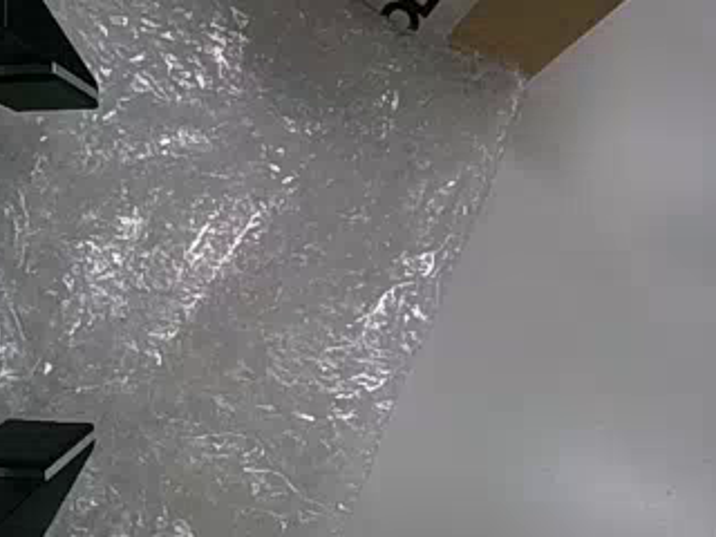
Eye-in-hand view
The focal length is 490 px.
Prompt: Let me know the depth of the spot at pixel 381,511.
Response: About 18.2 centimetres from the camera.

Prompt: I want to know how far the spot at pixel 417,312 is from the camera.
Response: It's about 21.0 centimetres away.

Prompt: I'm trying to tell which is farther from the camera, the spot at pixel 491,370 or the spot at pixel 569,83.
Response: Farther: the spot at pixel 569,83

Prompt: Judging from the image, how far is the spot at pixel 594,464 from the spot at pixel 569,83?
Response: Straight line: 23.1 centimetres.

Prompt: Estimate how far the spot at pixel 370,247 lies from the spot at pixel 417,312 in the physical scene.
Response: That's roughly 3.4 centimetres.

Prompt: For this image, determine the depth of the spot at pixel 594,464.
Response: Estimated at 24.0 centimetres.

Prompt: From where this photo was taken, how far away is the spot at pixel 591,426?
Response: I'd say 24.6 centimetres.

